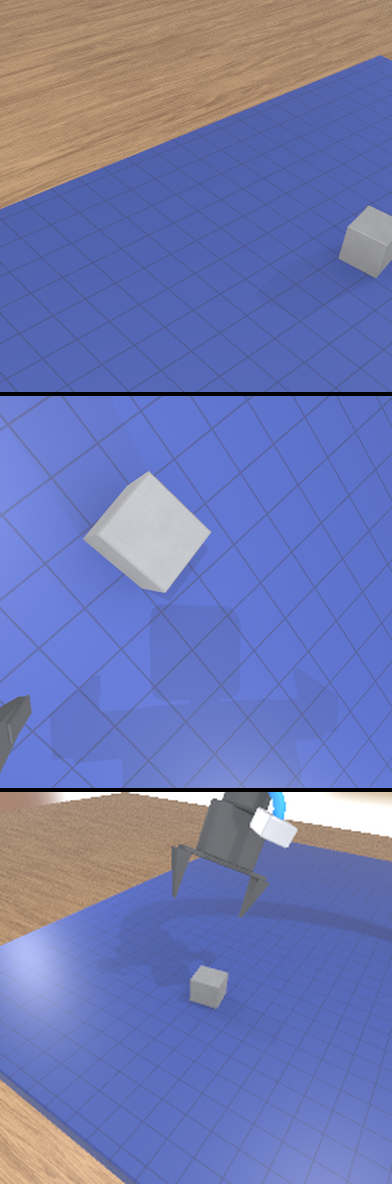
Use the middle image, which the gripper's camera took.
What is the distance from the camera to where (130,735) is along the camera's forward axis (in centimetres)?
23.2

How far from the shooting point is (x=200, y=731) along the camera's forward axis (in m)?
0.252

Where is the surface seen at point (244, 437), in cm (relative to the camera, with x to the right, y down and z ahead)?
(3.1, -9.7, 25.2)

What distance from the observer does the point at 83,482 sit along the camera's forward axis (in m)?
0.211

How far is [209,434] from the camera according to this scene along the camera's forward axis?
241 mm

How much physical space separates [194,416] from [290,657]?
16.9 centimetres

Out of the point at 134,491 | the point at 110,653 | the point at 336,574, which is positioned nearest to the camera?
the point at 134,491

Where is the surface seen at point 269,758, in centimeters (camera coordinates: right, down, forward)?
(5.1, 11.5, 27.7)

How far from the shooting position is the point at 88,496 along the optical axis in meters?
0.212

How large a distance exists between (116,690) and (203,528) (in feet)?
0.348

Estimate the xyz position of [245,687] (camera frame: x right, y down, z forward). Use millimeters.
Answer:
(33, 64, 265)

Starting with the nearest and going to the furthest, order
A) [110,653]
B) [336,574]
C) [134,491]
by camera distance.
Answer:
[134,491], [110,653], [336,574]

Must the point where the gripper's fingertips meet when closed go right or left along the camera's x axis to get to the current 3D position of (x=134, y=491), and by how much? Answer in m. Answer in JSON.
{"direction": "left", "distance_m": 0.034}

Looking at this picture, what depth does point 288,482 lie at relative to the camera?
0.880ft

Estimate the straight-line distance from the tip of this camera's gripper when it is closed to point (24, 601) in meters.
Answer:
0.131

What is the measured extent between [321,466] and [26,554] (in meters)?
0.203

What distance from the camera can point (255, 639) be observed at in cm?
26.5

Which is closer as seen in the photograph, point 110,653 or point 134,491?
point 134,491

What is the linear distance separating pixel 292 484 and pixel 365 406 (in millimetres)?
87

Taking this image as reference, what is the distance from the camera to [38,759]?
210mm

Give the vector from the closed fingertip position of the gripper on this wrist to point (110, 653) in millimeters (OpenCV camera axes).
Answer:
(-54, 4, 108)

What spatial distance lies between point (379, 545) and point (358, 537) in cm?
2.2

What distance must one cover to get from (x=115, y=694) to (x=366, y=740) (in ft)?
0.681

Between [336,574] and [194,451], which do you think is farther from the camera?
[336,574]

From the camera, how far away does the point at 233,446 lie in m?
0.249
